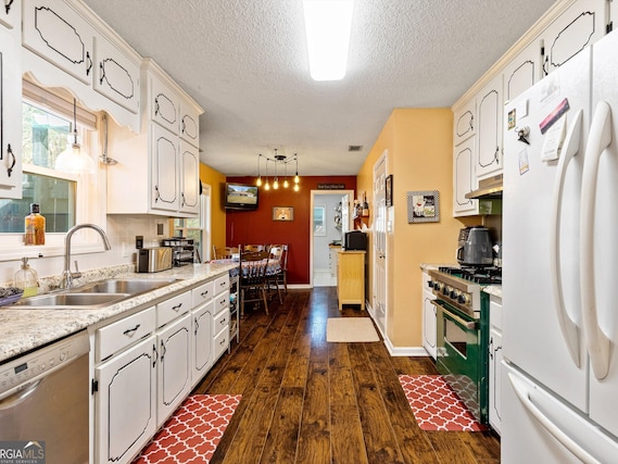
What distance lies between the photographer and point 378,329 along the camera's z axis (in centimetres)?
358

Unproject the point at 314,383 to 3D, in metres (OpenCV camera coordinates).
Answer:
(0.05, 1.19, 2.33)

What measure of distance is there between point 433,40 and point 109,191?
2.48 metres

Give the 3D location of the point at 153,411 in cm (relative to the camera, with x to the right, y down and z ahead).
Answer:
(-84, 97, 165)

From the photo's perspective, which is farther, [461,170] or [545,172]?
[461,170]

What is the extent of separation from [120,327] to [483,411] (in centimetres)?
203

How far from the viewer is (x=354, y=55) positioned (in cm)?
203

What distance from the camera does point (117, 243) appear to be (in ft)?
7.83

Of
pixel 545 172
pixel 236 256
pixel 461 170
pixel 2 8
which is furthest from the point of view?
pixel 236 256

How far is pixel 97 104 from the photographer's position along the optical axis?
5.87 ft

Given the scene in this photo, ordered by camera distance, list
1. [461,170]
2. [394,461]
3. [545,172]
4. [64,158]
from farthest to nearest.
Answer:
[461,170], [64,158], [394,461], [545,172]

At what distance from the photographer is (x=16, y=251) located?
5.39 ft

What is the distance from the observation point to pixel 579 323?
0.73 meters

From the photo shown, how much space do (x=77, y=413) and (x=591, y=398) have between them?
166 centimetres

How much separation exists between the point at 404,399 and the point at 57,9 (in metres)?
3.03

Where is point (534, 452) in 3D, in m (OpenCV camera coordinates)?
(0.73, 0.71, 0.91)

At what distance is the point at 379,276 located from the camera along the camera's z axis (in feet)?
12.2

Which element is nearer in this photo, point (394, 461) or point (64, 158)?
point (394, 461)

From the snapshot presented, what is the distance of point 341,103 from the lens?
2.78 meters

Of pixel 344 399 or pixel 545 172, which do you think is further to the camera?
pixel 344 399

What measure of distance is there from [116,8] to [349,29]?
128 centimetres

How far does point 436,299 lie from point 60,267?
2653 mm

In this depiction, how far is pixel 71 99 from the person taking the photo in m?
2.03
